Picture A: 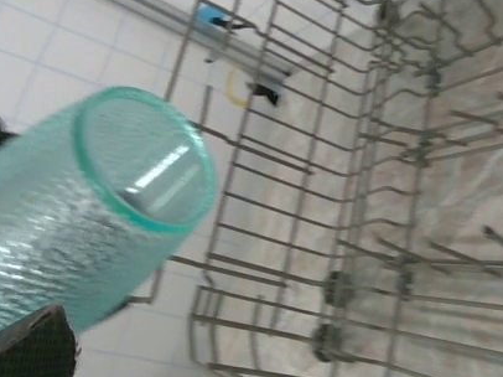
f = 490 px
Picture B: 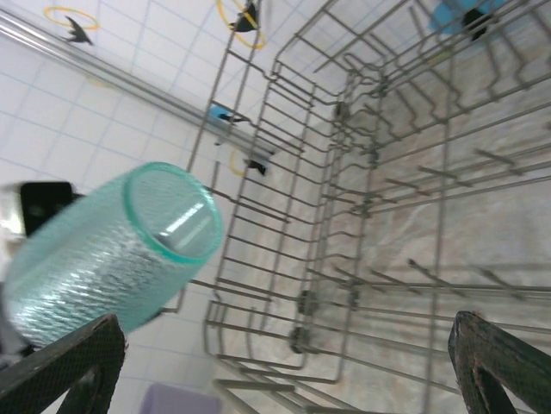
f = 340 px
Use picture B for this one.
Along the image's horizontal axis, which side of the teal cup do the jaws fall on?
Right
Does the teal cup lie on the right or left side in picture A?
Left
